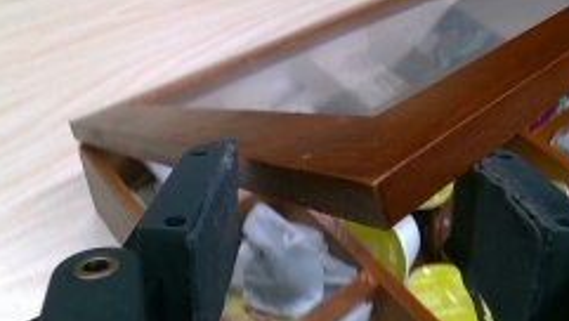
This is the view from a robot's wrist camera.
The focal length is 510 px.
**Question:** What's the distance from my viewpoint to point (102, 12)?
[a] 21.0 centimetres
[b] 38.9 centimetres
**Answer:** b

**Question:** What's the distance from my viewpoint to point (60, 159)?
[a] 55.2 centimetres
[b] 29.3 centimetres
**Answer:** b

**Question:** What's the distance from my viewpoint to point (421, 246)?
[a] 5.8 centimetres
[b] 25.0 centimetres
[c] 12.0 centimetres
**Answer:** b

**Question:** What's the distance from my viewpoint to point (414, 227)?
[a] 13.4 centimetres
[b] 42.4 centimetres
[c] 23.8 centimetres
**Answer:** c

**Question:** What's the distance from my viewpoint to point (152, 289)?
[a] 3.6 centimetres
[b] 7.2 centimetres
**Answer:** b

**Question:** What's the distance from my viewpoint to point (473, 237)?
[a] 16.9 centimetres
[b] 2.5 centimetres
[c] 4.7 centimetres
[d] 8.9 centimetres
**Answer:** d

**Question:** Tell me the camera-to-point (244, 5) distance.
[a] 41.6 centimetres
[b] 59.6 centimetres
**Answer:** a

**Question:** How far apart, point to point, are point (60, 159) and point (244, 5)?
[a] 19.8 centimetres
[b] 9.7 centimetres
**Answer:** a

